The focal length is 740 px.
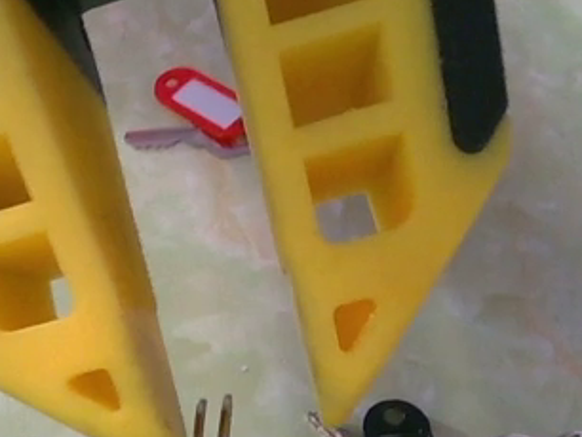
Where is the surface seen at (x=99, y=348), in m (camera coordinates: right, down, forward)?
(-0.021, 0.014, 0.080)

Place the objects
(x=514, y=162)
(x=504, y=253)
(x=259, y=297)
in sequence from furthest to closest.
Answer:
(x=514, y=162), (x=504, y=253), (x=259, y=297)

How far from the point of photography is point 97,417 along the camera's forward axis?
0.08m

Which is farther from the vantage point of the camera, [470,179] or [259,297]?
[259,297]

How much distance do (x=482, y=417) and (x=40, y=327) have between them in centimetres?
20.4

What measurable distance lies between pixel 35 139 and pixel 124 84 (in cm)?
24.6

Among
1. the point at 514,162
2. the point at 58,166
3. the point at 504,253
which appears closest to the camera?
the point at 58,166

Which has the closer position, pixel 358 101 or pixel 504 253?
pixel 358 101

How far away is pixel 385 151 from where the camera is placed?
0.08 meters

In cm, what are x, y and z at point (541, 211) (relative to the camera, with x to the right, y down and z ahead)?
(9.5, -0.2, 29.9)

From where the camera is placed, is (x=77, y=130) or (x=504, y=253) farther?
(x=504, y=253)

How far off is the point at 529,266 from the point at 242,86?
230mm

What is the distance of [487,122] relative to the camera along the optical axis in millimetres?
79

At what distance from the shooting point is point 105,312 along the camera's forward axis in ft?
0.26

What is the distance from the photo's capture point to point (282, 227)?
3.10 inches

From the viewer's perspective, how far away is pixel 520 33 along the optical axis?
0.35 metres

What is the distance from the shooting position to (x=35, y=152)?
74 millimetres

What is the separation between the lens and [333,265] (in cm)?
8.0

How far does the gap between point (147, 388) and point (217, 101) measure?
233 mm

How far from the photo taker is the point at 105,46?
12.66 inches

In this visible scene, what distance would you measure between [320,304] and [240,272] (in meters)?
0.19

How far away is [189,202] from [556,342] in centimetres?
14.1

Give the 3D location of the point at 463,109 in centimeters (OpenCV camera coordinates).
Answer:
(1.7, -1.1, 7.9)
